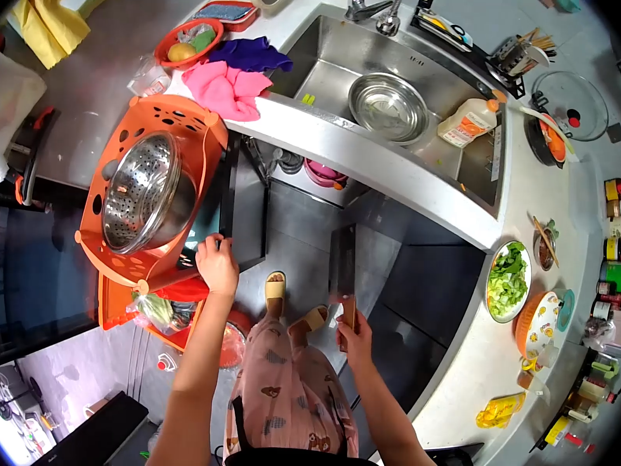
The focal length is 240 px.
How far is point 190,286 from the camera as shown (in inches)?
24.76

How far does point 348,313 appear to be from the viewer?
1.607 feet

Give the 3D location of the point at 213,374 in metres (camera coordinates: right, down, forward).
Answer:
(-0.170, 0.250, 0.343)

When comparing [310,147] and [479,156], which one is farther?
[479,156]

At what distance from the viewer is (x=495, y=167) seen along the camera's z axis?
0.51 meters

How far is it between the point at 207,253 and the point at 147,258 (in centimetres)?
26.8

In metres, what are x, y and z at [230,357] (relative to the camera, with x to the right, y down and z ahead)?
(-0.368, 0.585, 0.966)

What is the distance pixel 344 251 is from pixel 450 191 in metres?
0.29

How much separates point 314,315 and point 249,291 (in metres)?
0.36

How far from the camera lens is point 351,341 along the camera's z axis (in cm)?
44.3

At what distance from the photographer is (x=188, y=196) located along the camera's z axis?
0.48 metres

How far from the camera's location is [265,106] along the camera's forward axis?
1.502 feet

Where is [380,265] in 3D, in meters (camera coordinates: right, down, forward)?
(0.381, 0.177, 1.250)

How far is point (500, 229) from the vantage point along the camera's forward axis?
19.06 inches

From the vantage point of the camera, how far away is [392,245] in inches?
50.20

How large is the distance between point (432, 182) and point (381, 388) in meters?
0.44

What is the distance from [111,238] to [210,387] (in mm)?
416

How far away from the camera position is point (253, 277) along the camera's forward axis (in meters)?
1.23

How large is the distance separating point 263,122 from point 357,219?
90.9 centimetres
